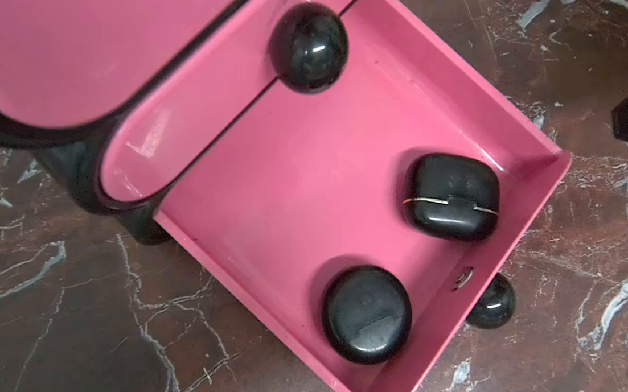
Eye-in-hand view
[request] does the point at (x=357, y=386) sit closer to the lens than the point at (x=389, y=215) does
Return a boolean.
[reply] true
[request] Using depth, how far is the point at (x=52, y=255) from the point at (x=220, y=341) in cm? Leave out the unit.
[reply] 10.8
[request] Work out how far the point at (x=472, y=247) is from the camera's viewpoint. Answer in cm. Leave out the unit.
[reply] 22.6
[request] The point at (x=220, y=341) is less than 40 cm from camera, true? Return a boolean.
[reply] true
[request] Tell me the distance from the viewpoint to the point at (x=52, y=255). Answer in cm. Leave out the unit.
[reply] 21.0
[request] what is distance of the point at (x=167, y=345) to the camera
Answer in cm. Leave out the unit.
[reply] 20.4
[request] please estimate depth for the point at (x=176, y=312)
Answer in cm. Leave out the unit.
[reply] 20.9
